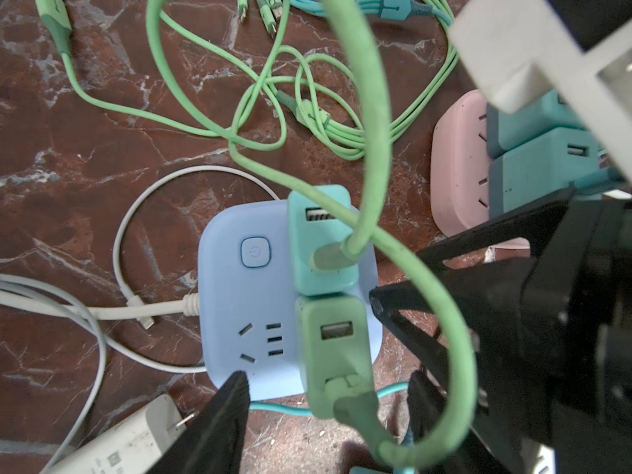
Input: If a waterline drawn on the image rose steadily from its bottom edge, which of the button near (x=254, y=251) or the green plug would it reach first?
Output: the green plug
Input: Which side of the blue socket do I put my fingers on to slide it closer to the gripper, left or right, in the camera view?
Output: left
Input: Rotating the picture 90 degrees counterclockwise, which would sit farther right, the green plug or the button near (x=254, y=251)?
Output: the green plug
